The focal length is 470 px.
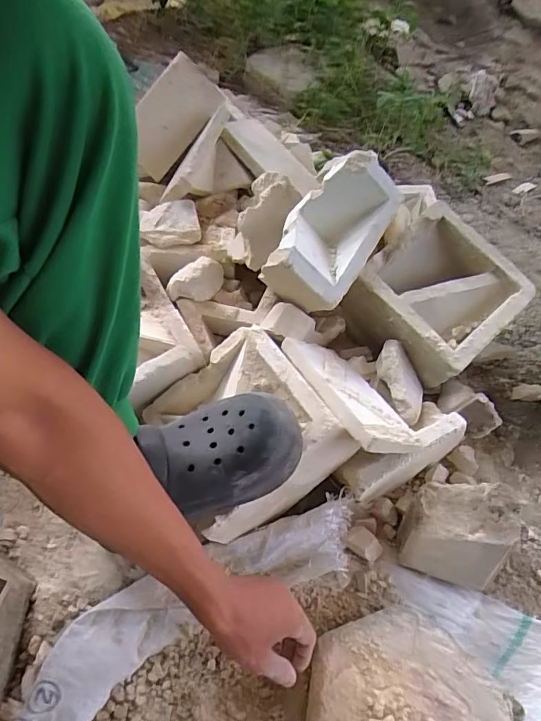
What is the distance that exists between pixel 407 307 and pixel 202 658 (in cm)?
49.6

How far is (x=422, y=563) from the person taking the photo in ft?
1.802

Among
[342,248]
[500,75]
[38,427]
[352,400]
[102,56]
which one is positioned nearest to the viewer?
[102,56]

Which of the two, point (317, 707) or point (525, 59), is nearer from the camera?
point (317, 707)

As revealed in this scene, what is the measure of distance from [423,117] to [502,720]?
44.69 inches

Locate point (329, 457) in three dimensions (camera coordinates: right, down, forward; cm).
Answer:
(6.9, 11.5, 55.7)

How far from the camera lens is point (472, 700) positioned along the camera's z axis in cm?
45.6

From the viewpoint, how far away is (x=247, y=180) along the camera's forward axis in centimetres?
79.5

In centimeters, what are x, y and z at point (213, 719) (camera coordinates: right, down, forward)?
(-5.8, 36.6, 48.1)

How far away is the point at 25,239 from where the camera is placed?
28.3 cm

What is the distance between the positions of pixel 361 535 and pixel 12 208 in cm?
48.9

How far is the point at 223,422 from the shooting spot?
19.53 inches

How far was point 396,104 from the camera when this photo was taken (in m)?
1.179

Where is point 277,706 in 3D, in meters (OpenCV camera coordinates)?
(0.007, 0.351, 0.479)

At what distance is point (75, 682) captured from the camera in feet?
1.545

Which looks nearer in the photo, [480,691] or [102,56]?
[102,56]

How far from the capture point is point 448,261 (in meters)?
0.696

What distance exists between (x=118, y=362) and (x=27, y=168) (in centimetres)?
16.5

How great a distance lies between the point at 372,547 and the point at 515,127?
5.603 feet

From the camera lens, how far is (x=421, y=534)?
537mm

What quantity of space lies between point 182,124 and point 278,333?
1.386 ft

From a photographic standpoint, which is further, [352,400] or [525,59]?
[525,59]

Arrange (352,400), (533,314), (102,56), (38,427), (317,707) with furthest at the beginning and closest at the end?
(533,314), (352,400), (317,707), (38,427), (102,56)
